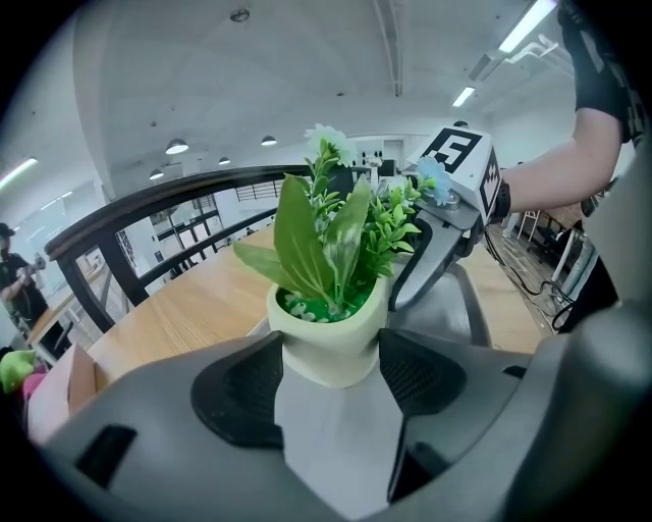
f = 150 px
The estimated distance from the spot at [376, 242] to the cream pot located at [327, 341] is 72 millimeters.
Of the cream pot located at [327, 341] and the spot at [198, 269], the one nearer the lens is the cream pot located at [327, 341].
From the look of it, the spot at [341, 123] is 4198 millimeters from the camera.
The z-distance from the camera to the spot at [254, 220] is 713 millimeters.
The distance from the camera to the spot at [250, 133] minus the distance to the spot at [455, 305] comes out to 4262 millimeters.
